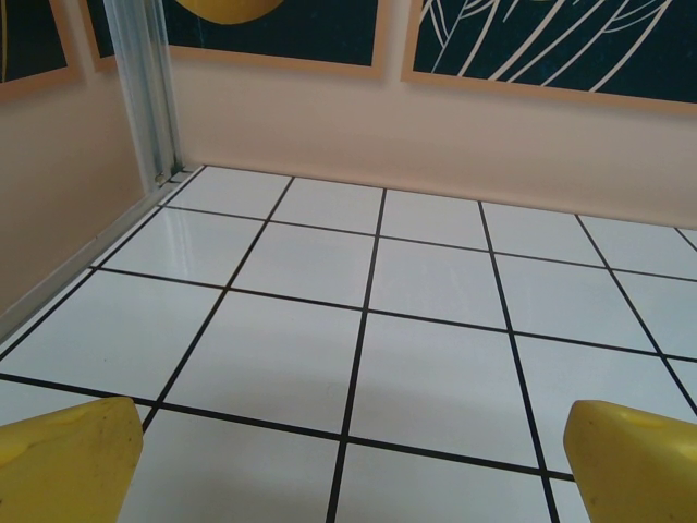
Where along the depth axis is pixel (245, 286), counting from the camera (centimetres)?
About 31.1 cm.
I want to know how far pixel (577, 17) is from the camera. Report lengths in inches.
About 15.2 in.
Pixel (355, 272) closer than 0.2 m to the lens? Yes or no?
No.
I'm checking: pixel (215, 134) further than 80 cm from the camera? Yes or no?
No.
